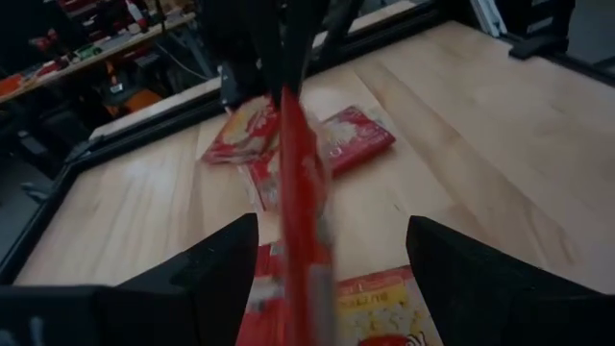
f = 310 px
> Depth reading at the spot at pixel [144, 125]?
A: 58.5 cm B: 122.7 cm
A
> The spot at pixel [84, 40] or the spot at pixel [271, 213], farther from camera?
A: the spot at pixel [271, 213] B: the spot at pixel [84, 40]
B
> Which is nearer in depth, the spot at pixel [157, 23] or the spot at pixel [595, 157]?
A: the spot at pixel [595, 157] B: the spot at pixel [157, 23]
A
